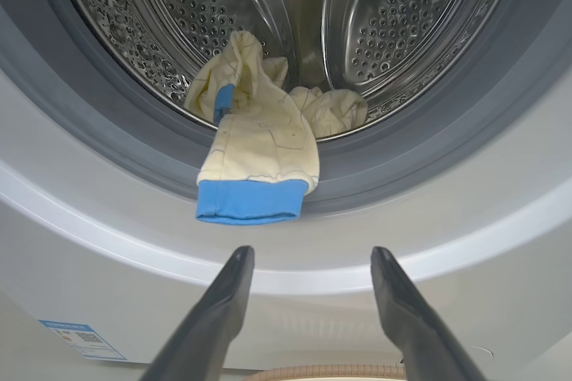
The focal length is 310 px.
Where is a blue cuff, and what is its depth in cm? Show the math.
Position in the image: (248, 202)
Edge pixels: (197, 202), (302, 202)
Apparent size = 302 - 197 = 105 px
True size: about 6.6 cm
Distance = focal length * true size / apparent size = 310 * 6.6 / 105 = 19.5 cm
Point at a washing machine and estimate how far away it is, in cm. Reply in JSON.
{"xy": [505, 213], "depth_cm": 22.2}
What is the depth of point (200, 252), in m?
0.27
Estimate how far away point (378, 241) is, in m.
0.26
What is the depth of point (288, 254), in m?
0.27
